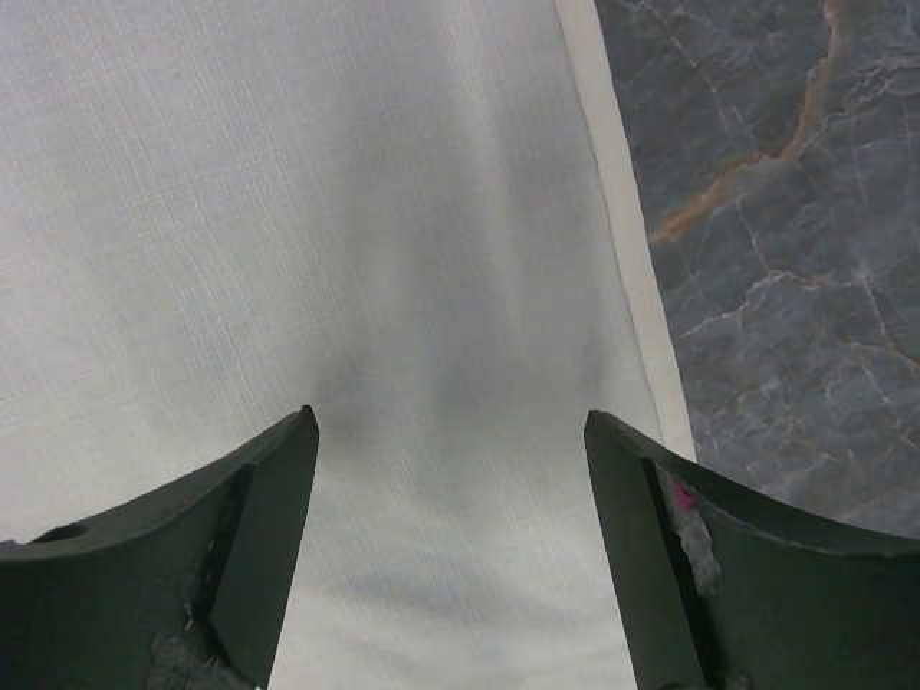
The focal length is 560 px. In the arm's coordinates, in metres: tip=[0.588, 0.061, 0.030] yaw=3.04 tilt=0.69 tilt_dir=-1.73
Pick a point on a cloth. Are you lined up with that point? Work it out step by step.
Cloth: at (355, 209)
Where the gripper would land if lowered vertically: (448, 412)
Error right in the picture ≈ -0.024 m
Error up in the picture ≈ 0.057 m
Picture right, in the arm's axes = (cos(yaw), sin(yaw)) = (cos(3.04), sin(3.04)) = (-0.995, 0.101)
Picture up, in the arm's axes = (-sin(yaw), cos(yaw)) = (-0.101, -0.995)
Move = error right × picture right + error up × picture up = -0.024 × (-0.995, 0.101) + 0.057 × (-0.101, -0.995) = (0.018, -0.059) m
Target = tip + move = (0.588, 0.061) + (0.018, -0.059) = (0.606, 0.002) m
Distance to move = √(0.018² + (-0.059)²) = 0.062 m
Lined up (within 0.02 m)? 0.062 ≥ 0.02, so no
